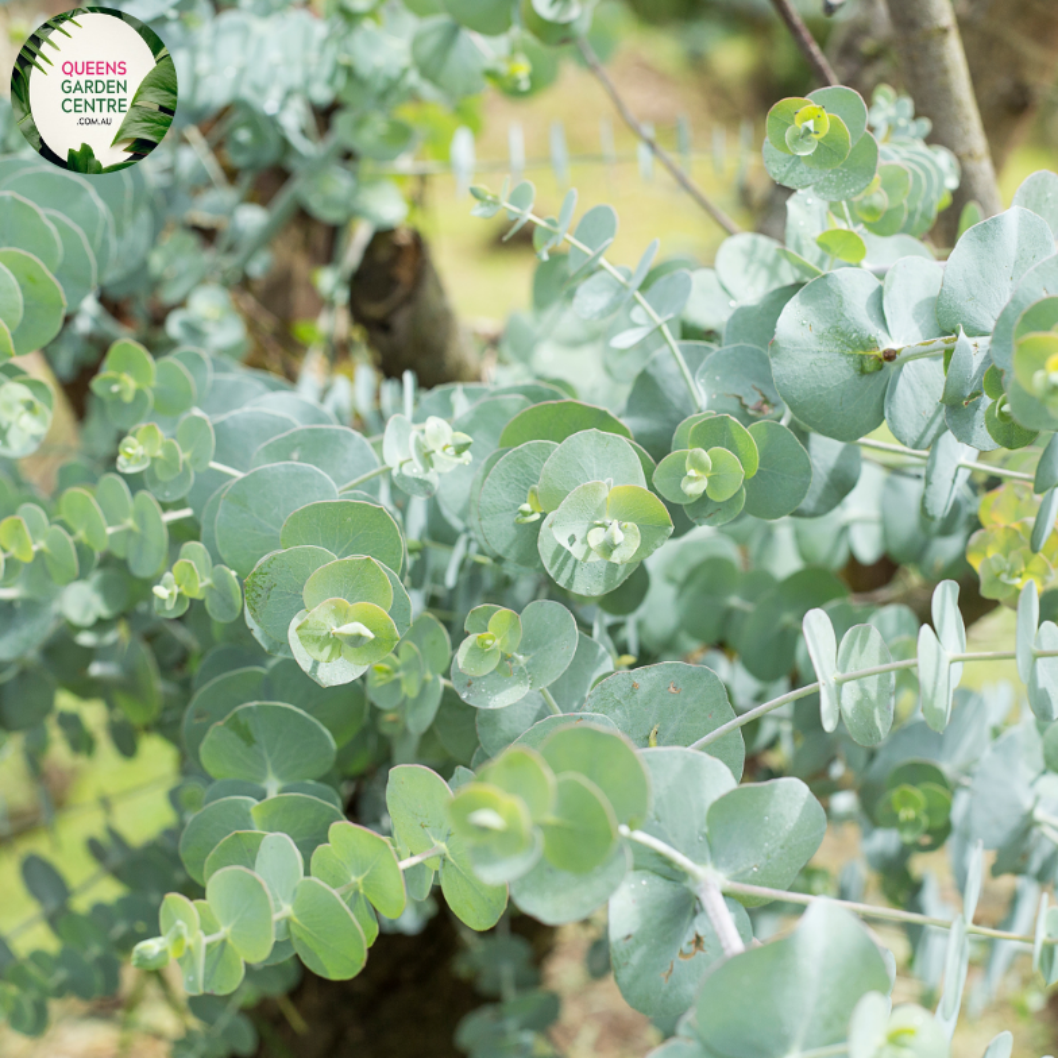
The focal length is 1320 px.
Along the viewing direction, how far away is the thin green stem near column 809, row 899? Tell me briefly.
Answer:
About 311 mm from the camera.
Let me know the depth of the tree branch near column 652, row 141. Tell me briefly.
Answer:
Approximately 575 mm.
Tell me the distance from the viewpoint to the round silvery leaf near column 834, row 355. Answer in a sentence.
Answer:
The camera is 376 mm from the round silvery leaf near column 834, row 355.
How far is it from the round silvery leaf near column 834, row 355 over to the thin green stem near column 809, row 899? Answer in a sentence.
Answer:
It comes to 153 mm.
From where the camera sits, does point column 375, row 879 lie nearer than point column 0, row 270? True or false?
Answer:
True
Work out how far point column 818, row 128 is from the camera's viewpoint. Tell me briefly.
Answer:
Depth: 382 mm.
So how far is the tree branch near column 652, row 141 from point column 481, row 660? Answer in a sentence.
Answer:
I'd say 299 mm.
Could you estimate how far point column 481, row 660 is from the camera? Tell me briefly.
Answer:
Depth: 369 mm.
